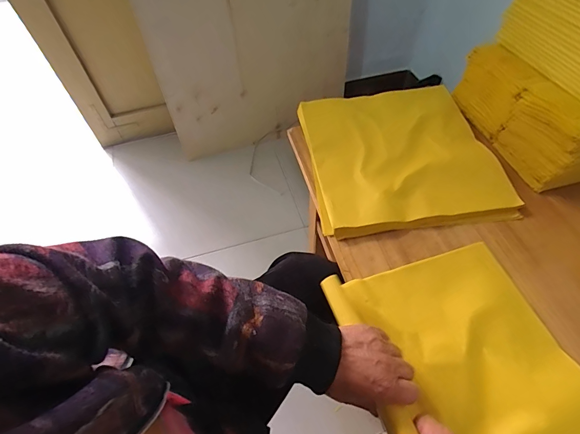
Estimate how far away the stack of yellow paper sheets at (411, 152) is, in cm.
61.3
